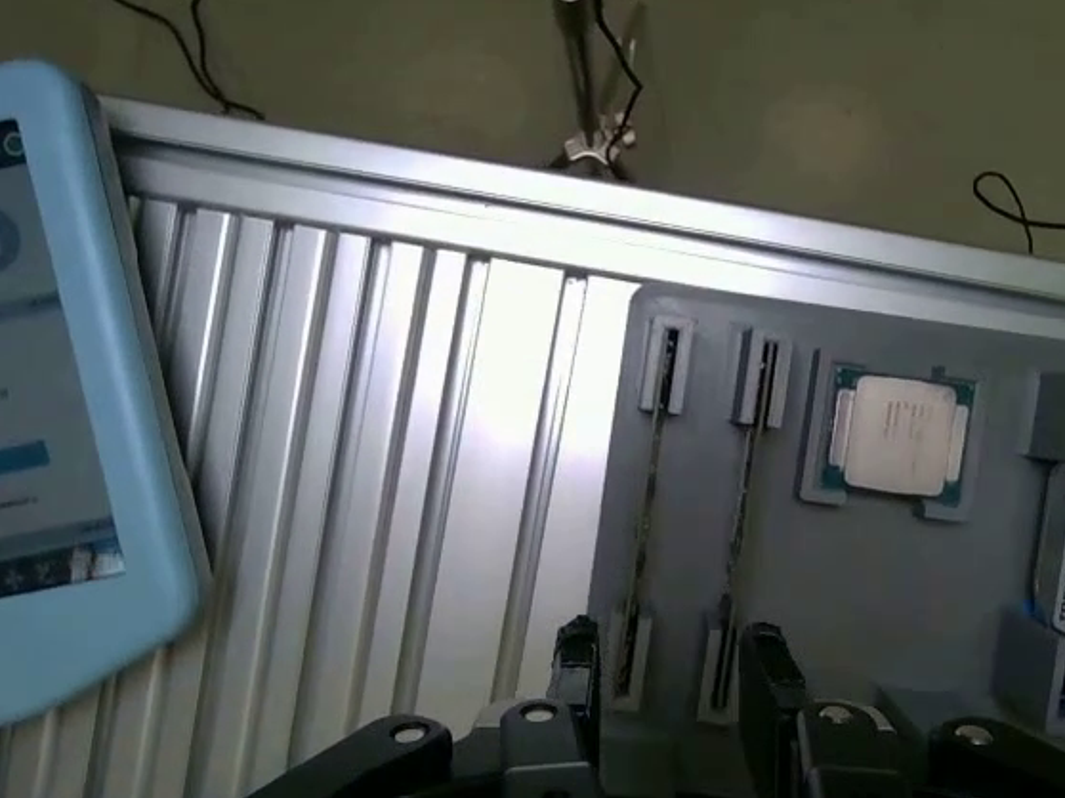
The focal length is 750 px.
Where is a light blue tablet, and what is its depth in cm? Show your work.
Location: (73, 359)
Opposite edges: (102, 113), (102, 678)
Apparent size = 678 - 113 = 565 px
Actual size ≈ 20.3 cm
Depth = focal length * actual size / apparent size = 750 * 20.3 / 565 = 26.9 cm
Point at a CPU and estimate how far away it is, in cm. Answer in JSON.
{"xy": [899, 438], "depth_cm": 27.6}
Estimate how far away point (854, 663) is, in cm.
29.1
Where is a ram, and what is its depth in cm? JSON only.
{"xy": [649, 512], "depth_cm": 28.8}
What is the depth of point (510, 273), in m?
0.297
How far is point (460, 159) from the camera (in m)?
0.295
